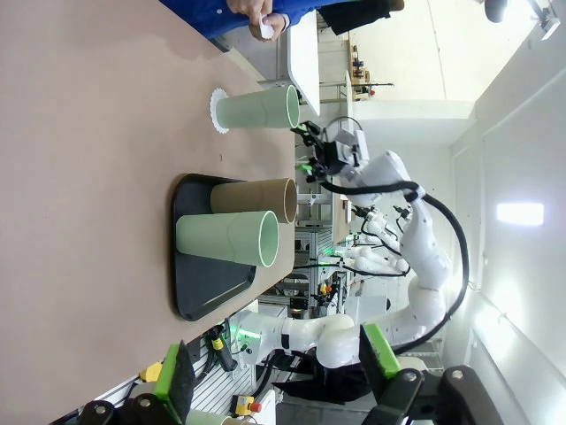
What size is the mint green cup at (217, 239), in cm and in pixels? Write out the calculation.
Real span ≈ 16.2 cm
Edges: (176, 239), (278, 239)
Span in pixels = 278 − 176 = 102 px
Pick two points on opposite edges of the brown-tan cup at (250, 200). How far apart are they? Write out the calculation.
Real span ≈ 16.4 cm
Edges: (210, 200), (296, 200)
Span in pixels = 296 − 210 = 86 px
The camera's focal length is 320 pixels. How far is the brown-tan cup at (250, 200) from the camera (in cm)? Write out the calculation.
Distance = focal length × real span ÷ span in pixels = 320 × 16.4 ÷ 86 = 61.0 cm
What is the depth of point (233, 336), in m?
1.02
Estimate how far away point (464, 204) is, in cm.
403.4
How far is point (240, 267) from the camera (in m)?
0.77
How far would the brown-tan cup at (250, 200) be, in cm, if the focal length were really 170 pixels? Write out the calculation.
Distance = focal length × real span ÷ span in pixels = 170 × 16.4 ÷ 86 = 32.4 cm
